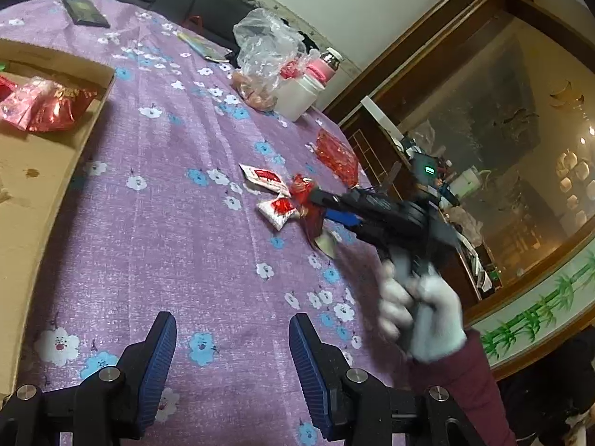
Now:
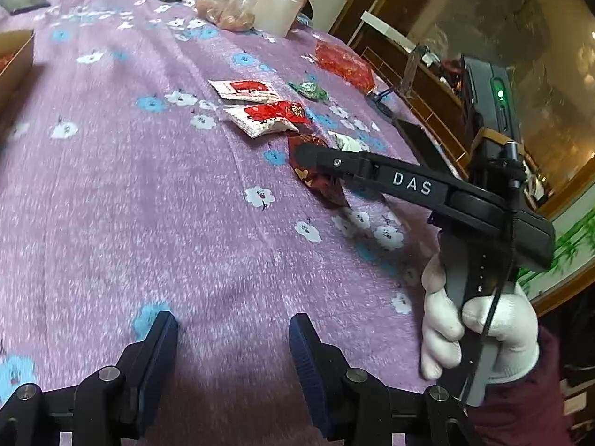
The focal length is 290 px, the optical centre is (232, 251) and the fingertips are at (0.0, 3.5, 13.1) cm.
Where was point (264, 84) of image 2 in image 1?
[277, 176]
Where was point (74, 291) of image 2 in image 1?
[150, 314]
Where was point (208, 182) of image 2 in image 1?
[234, 254]
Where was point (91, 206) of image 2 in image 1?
[160, 255]
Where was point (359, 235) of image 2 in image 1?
[323, 308]
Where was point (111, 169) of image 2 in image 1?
[173, 229]
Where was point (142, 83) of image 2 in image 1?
[191, 154]
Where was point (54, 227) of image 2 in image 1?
[135, 264]
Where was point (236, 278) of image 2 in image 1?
[250, 324]
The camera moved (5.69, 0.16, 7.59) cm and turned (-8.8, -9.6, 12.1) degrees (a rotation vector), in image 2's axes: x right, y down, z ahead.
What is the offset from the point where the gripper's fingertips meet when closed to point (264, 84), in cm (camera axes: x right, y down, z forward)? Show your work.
Match in image 1: (277, 176)
Lens distortion: too large to triangulate
Depth: about 26.2 cm
Right of the camera: about 3.4 cm
Down from the camera: about -17.2 cm
Offset = (right, down, depth) - fingertips = (3.4, -17.2, 26.2) - (0.0, 3.5, 13.1) = (3.4, -20.7, 13.1) cm
Between the fingers? no
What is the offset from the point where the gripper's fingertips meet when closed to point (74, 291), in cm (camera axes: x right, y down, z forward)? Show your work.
Match in image 1: (150, 314)
Lens distortion: too large to triangulate
Depth: about 11.8 cm
Right of the camera: about -7.2 cm
Down from the camera: about 1.8 cm
Offset = (right, down, depth) - fingertips = (-7.2, 1.8, 11.8) - (0.0, 3.5, 13.1) = (-7.2, -1.7, -1.3) cm
Between the fingers? no
